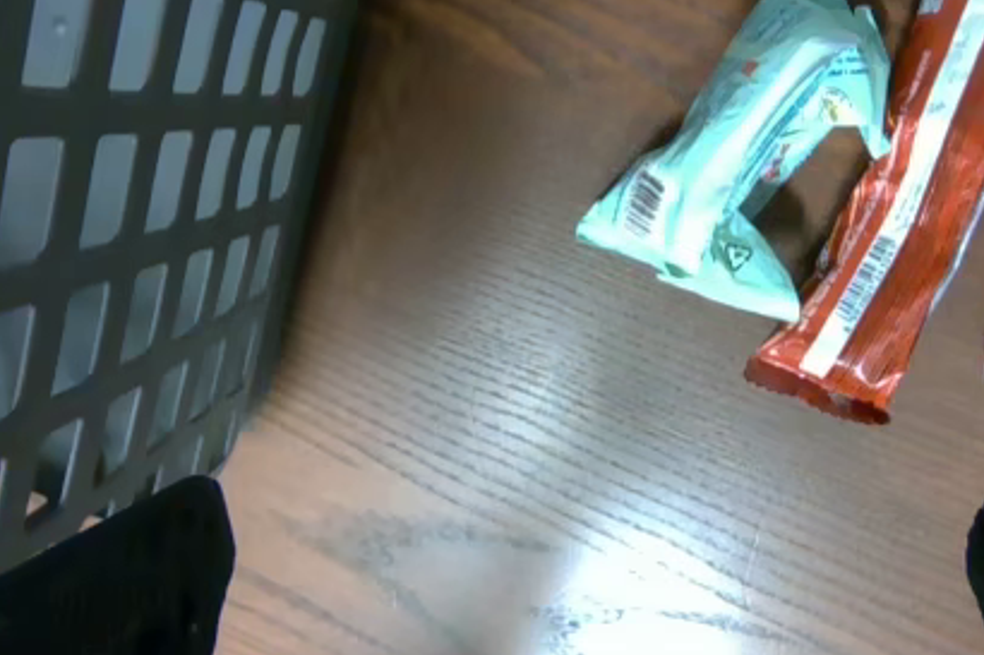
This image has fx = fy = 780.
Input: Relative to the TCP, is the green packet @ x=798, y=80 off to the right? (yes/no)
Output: Yes
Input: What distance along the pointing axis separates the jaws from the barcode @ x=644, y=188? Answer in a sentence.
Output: Along where the gripper points, the separation between its tips and the barcode @ x=644, y=188 is 17.3 centimeters.
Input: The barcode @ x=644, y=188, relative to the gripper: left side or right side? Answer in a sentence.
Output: Aligning the TCP with the barcode @ x=644, y=188 requires a shift to the right.
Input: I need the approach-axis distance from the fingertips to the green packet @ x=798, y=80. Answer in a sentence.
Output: The gripper's remaining advance to be level with the green packet @ x=798, y=80 is 16.7 centimeters.
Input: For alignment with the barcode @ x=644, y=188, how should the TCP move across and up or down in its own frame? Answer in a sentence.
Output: The alignment correction needed for the barcode @ x=644, y=188 in gripper coordinates is 1.7 centimeters to the right and 2.4 centimeters down.
